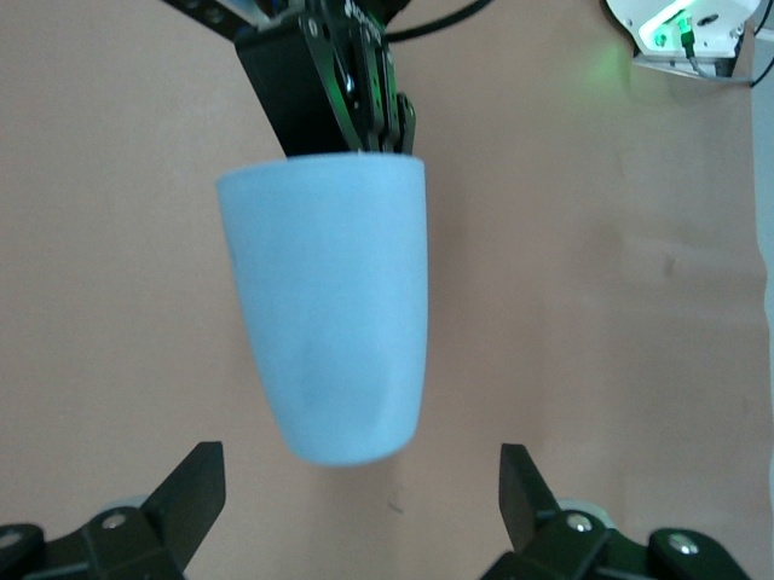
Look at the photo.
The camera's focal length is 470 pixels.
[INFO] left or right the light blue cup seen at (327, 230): Left.
